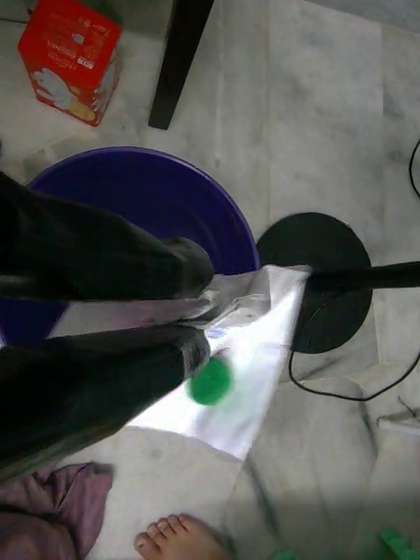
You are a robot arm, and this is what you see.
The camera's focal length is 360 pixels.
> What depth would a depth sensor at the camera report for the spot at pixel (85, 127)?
About 0.616 metres.
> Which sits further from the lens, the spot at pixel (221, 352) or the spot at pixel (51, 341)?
That's the spot at pixel (221, 352).
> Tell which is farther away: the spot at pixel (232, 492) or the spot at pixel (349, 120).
That would be the spot at pixel (349, 120).
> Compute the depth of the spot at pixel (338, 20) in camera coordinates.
Around 0.777 metres.
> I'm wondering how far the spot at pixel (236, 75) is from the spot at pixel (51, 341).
Approximately 0.758 metres.
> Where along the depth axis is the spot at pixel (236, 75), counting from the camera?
About 0.698 metres from the camera.
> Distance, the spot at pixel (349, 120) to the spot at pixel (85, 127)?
~0.549 metres
